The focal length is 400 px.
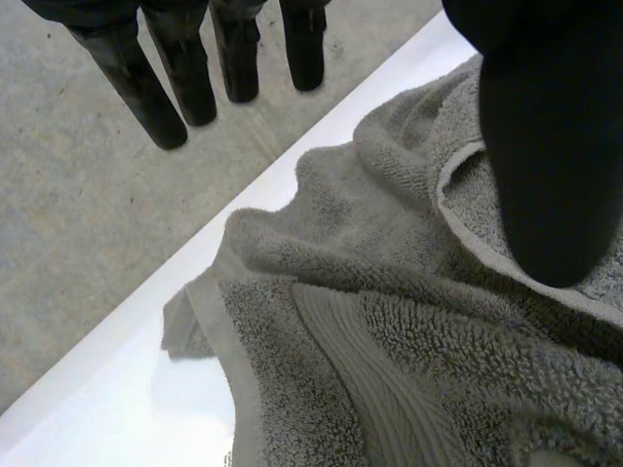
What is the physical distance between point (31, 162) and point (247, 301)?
0.452 meters

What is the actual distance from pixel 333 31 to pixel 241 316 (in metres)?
0.604

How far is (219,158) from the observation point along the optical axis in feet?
2.089

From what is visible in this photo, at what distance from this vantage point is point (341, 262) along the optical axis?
22.8cm

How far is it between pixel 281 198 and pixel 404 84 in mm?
261

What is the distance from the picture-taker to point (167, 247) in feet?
2.040

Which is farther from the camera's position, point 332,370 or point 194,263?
point 194,263

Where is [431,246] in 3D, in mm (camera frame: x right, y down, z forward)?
(70, 8, 234)

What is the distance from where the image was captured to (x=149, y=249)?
2.004 ft

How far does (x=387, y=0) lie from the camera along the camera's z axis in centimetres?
72.9

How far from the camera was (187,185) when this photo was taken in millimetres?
621

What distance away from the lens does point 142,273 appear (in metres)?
0.611

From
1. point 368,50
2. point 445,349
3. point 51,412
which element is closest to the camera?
point 445,349

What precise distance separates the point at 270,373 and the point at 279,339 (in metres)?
0.023

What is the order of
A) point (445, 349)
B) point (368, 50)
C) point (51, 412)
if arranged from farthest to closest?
1. point (368, 50)
2. point (51, 412)
3. point (445, 349)

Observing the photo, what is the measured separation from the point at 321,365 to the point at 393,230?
0.114 metres

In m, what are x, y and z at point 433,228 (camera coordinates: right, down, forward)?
(0.075, -0.003, 0.246)

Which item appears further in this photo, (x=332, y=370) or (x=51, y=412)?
(x=51, y=412)

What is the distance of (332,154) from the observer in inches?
15.65

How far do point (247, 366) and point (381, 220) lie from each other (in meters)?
0.140

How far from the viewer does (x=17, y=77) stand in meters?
0.505

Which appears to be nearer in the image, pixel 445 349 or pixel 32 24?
pixel 445 349

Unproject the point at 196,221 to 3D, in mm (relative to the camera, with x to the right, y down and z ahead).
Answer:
(-181, -19, 636)
